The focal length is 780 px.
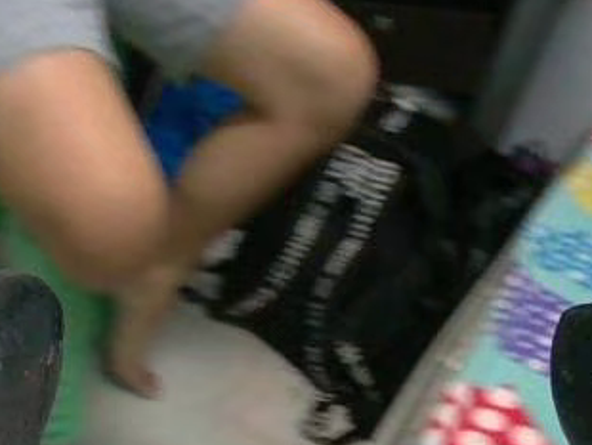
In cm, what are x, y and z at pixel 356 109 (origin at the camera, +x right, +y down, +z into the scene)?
(7.0, -13.1, 93.1)

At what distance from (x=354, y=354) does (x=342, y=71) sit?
0.416 meters

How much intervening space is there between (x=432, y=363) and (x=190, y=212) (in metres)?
0.379

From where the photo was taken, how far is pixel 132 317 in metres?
1.013

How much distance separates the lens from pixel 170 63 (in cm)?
89.9

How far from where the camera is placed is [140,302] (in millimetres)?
1004

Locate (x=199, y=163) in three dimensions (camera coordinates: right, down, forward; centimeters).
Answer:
(-11.8, -7.2, 96.1)

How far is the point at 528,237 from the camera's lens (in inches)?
33.38

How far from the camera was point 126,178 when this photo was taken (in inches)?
24.15

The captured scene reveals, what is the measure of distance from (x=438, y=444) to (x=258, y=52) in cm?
50.3

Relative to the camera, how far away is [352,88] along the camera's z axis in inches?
35.79

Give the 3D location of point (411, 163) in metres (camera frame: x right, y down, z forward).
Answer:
(0.164, -0.083, 1.125)

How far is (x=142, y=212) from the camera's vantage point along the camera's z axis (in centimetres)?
61.9

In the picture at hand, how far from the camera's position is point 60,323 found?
102mm

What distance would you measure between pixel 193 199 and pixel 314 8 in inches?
10.40

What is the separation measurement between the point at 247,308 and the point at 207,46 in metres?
0.463

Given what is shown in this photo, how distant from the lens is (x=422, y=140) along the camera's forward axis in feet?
3.745

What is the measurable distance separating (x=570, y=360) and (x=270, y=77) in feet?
2.699
